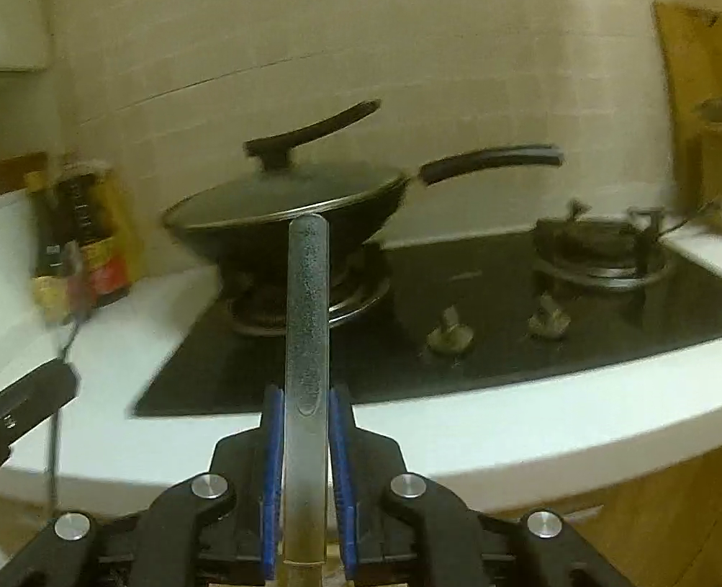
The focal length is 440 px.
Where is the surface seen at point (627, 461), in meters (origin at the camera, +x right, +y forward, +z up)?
(0.210, 0.280, -0.127)

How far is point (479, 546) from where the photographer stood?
66mm

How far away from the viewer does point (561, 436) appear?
0.943 ft

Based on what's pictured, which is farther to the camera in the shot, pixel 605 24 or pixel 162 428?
pixel 605 24

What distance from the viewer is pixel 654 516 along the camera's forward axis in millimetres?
342

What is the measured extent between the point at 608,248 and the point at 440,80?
0.425m

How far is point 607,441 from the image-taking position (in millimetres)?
271

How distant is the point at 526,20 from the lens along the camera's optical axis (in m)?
0.673

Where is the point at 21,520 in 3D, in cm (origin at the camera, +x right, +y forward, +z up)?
(-39.3, 35.7, -27.5)

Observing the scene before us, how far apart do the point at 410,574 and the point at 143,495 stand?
0.311m

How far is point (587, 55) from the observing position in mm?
691

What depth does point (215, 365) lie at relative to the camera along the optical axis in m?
0.451

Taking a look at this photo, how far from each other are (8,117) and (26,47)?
0.188 meters

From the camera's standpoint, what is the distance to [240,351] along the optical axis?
47.6cm

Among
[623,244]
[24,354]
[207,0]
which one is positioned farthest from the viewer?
[207,0]

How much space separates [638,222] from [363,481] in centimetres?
65.3

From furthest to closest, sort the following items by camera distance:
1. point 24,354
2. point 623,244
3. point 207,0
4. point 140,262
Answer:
point 140,262, point 207,0, point 24,354, point 623,244

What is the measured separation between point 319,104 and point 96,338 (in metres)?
0.551

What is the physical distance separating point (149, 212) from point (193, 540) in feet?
2.872

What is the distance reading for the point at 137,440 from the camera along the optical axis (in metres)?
0.343

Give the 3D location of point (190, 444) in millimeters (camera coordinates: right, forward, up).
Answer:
(-140, 335, -128)

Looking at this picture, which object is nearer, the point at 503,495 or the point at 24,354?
the point at 503,495
